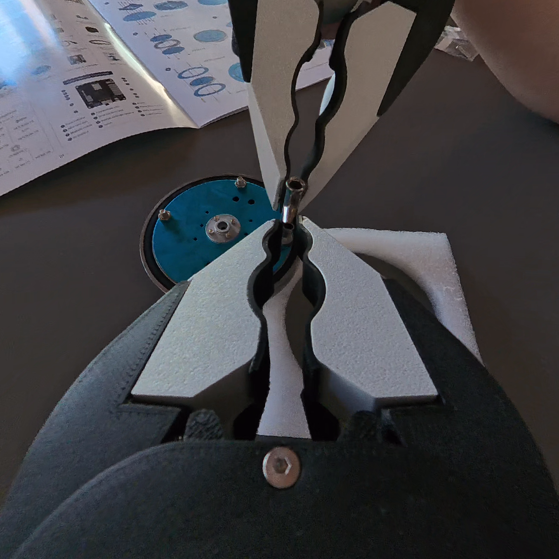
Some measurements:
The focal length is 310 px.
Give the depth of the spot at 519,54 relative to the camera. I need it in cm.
21.1 centimetres

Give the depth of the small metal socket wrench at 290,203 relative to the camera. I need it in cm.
14.3 centimetres

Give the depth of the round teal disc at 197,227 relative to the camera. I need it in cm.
18.3 centimetres

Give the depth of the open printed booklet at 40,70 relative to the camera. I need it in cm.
26.4 centimetres

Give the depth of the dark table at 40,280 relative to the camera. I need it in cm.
19.4 centimetres

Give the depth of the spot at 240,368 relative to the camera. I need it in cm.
7.3 centimetres

